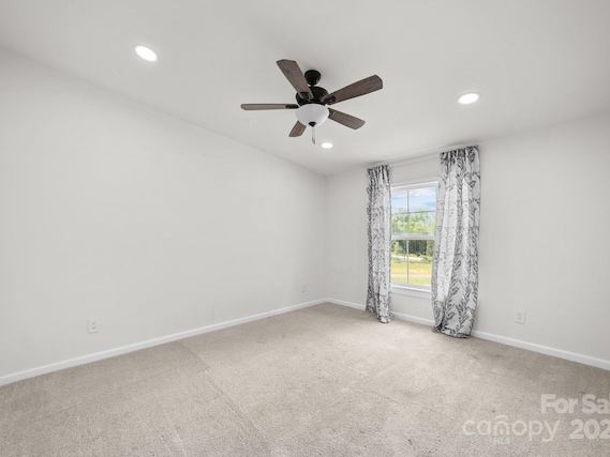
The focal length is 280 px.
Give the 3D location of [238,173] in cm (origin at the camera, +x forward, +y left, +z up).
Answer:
(375, 89, 73)

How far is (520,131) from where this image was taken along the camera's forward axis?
292 cm

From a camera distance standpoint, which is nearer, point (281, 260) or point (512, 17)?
point (512, 17)

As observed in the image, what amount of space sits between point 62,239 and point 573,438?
394cm

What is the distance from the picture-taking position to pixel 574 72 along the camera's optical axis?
196cm

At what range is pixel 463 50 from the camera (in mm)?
1826

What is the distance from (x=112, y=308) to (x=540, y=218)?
4373mm

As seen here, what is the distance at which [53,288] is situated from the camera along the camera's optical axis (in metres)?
2.41

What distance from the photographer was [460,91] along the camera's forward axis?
89.0 inches

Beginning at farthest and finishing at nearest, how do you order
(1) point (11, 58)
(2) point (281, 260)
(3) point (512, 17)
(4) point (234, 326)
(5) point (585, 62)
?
1. (2) point (281, 260)
2. (4) point (234, 326)
3. (1) point (11, 58)
4. (5) point (585, 62)
5. (3) point (512, 17)

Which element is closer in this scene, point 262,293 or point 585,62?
point 585,62

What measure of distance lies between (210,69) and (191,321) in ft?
8.66

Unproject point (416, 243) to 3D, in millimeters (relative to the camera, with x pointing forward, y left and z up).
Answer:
(3996, -1619, -221)

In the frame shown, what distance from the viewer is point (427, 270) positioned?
3.87m

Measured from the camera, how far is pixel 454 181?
3372 millimetres

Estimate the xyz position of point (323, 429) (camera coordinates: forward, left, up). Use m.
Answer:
(1.67, -0.11, -1.22)

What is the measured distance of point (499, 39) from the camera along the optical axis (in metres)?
1.71

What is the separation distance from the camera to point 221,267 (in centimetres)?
354

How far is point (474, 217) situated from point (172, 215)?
3455 millimetres

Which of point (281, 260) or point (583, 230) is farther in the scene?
point (281, 260)

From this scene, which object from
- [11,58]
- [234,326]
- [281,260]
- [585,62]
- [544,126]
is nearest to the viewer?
[585,62]

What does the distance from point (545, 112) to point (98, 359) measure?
4.72 meters

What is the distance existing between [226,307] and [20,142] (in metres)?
2.51
